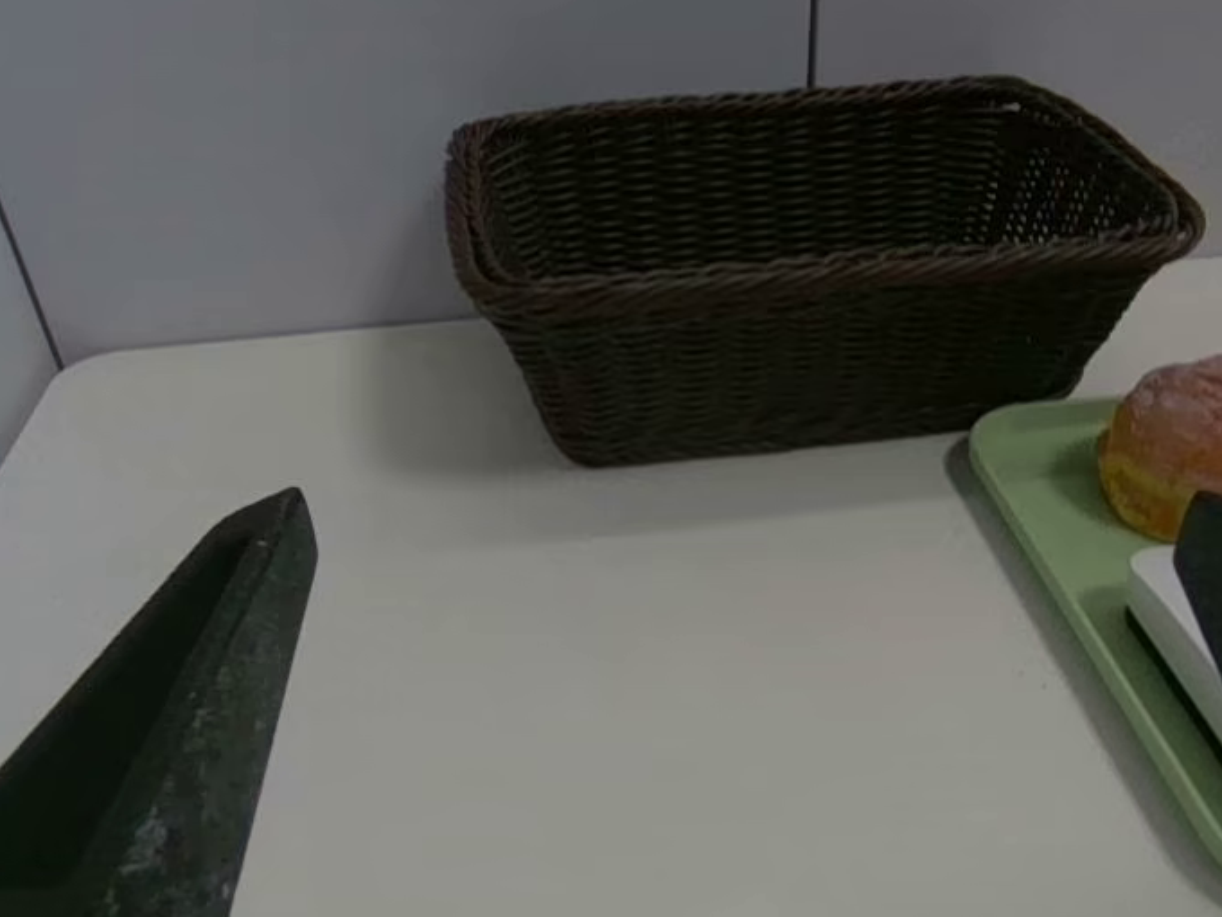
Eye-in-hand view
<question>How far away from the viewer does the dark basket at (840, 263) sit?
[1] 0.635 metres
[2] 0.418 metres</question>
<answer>2</answer>
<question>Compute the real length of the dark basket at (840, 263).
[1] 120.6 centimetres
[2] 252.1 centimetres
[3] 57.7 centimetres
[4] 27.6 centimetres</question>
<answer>4</answer>
